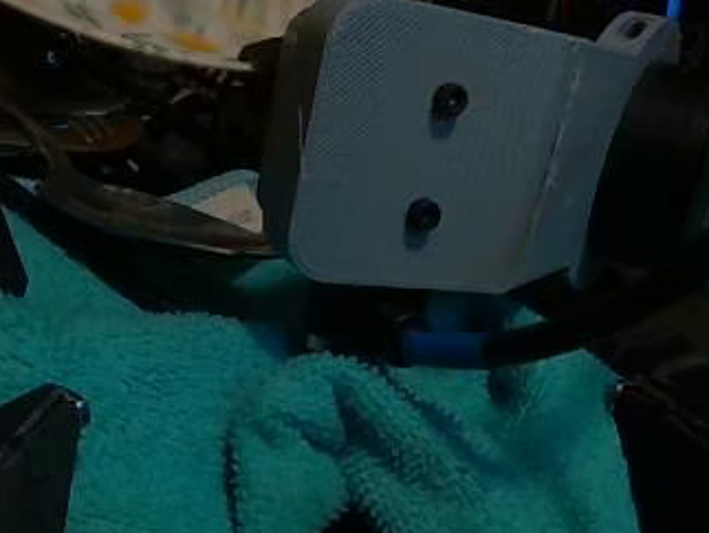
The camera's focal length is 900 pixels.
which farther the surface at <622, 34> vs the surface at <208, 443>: The surface at <622, 34>
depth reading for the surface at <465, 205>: 0.164 meters
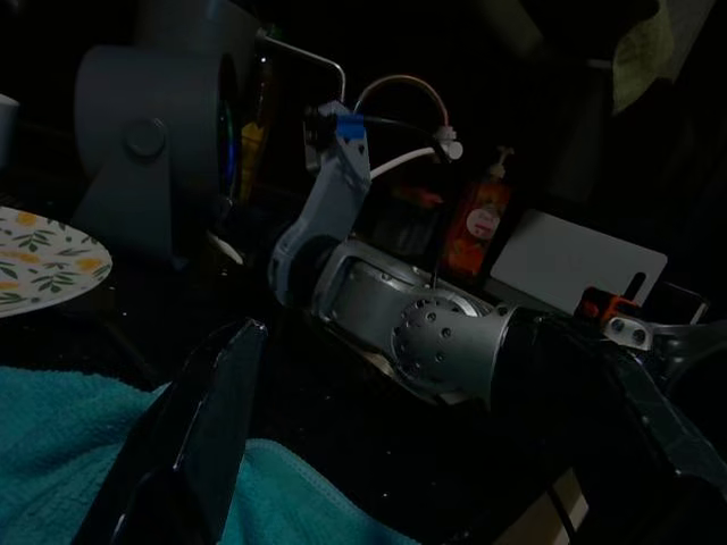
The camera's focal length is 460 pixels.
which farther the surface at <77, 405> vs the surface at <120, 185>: The surface at <120, 185>
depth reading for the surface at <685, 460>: 0.063 meters
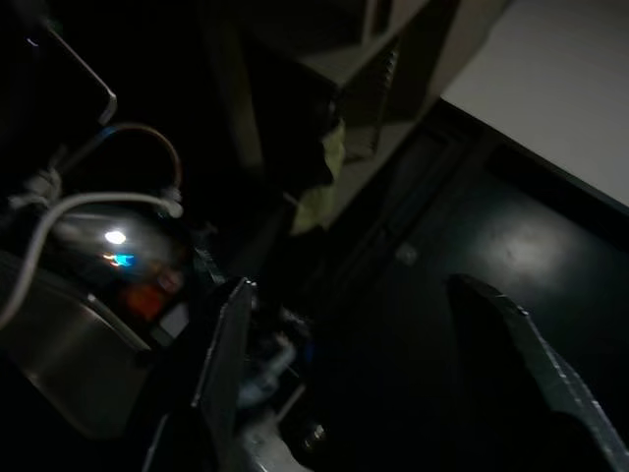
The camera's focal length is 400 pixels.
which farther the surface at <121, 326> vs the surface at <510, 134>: The surface at <510, 134>
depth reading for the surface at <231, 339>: 0.085 meters
